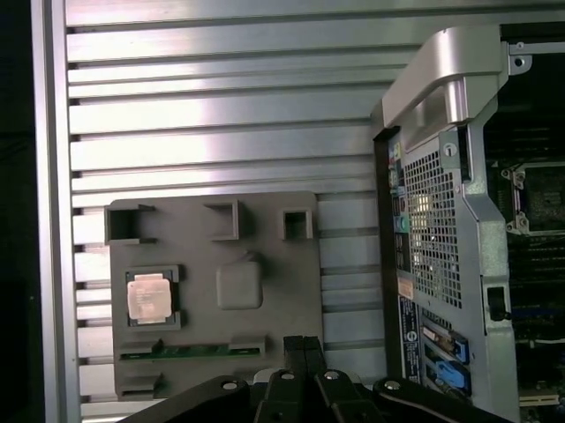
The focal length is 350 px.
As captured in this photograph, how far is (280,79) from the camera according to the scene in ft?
1.246

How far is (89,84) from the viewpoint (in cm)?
37.9

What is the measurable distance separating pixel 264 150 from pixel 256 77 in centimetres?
8.1

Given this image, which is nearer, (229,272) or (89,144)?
(229,272)

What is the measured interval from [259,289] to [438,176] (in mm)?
152

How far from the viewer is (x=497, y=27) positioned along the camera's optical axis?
0.208 meters

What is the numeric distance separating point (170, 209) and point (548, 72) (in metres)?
0.342

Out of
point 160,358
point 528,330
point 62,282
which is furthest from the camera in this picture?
point 62,282

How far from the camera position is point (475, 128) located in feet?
0.731

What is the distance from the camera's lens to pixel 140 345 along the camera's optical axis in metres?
0.346

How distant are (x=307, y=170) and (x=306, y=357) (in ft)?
0.862

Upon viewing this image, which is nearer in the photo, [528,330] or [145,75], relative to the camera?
[528,330]

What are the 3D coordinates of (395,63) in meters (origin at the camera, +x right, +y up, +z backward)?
(0.126, 0.166, -0.381)

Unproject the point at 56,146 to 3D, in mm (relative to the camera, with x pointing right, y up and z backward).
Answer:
(-244, 74, -377)

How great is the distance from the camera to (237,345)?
34.2 cm

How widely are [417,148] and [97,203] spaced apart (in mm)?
324

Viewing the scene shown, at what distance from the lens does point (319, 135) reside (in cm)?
37.8

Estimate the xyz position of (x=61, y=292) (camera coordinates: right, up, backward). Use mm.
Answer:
(-235, -83, -372)

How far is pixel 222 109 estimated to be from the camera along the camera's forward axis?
0.378 m

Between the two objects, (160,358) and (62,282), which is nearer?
(160,358)

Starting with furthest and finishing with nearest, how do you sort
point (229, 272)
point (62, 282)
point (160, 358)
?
point (62, 282) > point (160, 358) > point (229, 272)

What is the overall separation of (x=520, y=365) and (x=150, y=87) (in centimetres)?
48.2

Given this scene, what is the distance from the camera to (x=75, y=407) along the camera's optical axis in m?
0.366
